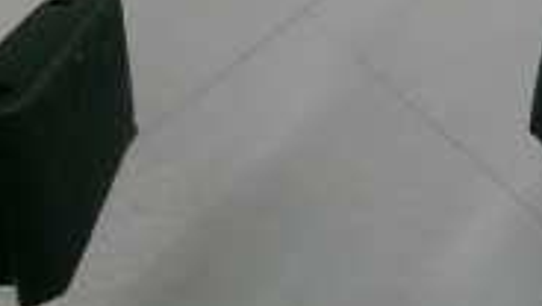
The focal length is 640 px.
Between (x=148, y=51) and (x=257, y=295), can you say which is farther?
(x=148, y=51)

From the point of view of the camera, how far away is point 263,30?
16.5 cm

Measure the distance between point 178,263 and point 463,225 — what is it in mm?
64

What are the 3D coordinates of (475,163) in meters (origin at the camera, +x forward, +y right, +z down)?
(0.151, 0.049, 0.002)

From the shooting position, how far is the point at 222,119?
0.156m

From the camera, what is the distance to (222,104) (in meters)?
0.158

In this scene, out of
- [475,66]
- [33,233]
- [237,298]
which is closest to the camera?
[33,233]

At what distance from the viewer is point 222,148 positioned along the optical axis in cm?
15.3

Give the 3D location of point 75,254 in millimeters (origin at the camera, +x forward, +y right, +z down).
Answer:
(92, -27, 14)

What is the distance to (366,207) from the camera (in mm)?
148

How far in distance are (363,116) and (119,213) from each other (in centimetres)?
6.2

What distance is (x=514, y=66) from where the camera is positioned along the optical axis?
0.161 metres

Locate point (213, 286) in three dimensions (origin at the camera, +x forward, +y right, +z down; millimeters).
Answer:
(142, -12, 28)

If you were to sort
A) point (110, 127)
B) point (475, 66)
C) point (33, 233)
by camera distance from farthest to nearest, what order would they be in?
point (475, 66) → point (110, 127) → point (33, 233)

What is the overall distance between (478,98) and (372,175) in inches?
1.35

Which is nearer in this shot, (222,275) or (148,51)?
(222,275)

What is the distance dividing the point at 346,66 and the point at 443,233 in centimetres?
4.8

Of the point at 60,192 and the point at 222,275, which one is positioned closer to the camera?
the point at 60,192

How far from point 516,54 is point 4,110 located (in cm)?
13.1

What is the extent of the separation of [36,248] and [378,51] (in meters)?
0.105

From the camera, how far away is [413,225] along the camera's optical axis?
146 mm

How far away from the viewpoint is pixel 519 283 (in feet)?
0.463

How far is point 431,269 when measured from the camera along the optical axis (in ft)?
0.468
